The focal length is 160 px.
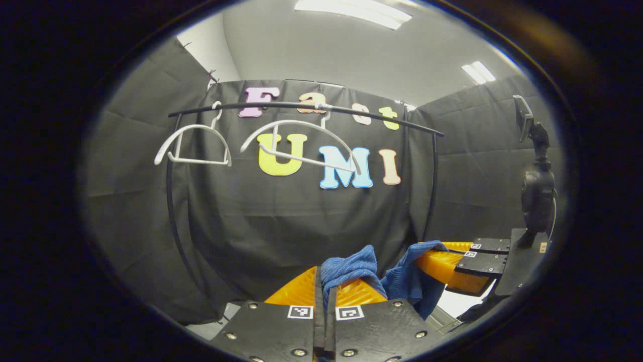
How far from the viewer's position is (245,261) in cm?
82.8

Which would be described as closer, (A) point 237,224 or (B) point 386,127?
(A) point 237,224

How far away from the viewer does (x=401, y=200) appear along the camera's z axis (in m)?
1.08

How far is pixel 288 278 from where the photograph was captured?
0.86 meters

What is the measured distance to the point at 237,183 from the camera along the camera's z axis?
0.88 metres

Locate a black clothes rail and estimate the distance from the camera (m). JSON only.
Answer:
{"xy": [302, 106], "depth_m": 0.391}

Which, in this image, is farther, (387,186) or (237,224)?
(387,186)

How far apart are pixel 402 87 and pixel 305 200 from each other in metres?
2.61

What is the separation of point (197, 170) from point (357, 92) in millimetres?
1379

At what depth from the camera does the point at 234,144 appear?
92.1cm

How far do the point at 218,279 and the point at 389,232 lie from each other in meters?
1.33

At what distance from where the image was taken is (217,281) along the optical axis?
2.566 ft

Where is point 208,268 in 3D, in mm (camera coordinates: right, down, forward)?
(-806, 684, 777)

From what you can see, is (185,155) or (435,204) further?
(435,204)

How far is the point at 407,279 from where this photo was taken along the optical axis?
6.17 inches

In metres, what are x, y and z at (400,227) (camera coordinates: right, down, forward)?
(0.599, 0.379, 1.082)

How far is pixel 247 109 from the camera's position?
38.32 inches

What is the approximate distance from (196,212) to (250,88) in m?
1.14
